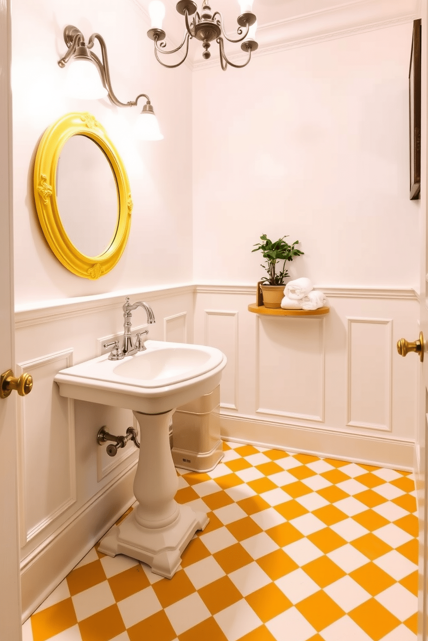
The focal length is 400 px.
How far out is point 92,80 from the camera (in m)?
1.37

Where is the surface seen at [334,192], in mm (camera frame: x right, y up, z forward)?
(680, 724, 2270)

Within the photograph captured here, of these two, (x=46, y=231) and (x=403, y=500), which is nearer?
(x=46, y=231)

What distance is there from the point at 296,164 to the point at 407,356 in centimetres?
125

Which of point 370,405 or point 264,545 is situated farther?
point 370,405

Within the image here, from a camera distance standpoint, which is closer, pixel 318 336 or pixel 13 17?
pixel 13 17

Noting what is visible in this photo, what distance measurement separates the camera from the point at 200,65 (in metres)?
2.50

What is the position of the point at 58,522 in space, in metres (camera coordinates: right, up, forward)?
(-0.56, -0.74, 1.48)

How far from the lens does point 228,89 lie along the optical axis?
8.06 ft

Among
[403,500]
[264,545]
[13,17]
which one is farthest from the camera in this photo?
[403,500]

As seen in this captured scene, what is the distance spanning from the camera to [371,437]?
2277mm

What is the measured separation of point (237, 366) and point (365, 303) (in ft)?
2.80

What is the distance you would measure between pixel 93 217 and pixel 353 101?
1557 mm

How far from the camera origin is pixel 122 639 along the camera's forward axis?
1227mm

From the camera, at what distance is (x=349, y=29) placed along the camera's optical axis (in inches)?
84.9

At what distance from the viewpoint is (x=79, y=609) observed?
1.33m

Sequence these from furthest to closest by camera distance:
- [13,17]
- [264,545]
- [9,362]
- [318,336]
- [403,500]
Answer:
[318,336] > [403,500] > [264,545] > [13,17] > [9,362]

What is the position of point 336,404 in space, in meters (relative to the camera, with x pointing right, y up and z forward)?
(0.71, -0.49, 2.35)

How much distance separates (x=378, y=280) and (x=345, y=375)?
56cm

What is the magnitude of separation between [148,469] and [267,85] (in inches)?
86.4

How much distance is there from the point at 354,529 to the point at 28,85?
6.91 ft

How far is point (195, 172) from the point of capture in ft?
8.52

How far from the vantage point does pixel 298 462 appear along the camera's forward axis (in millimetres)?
2321
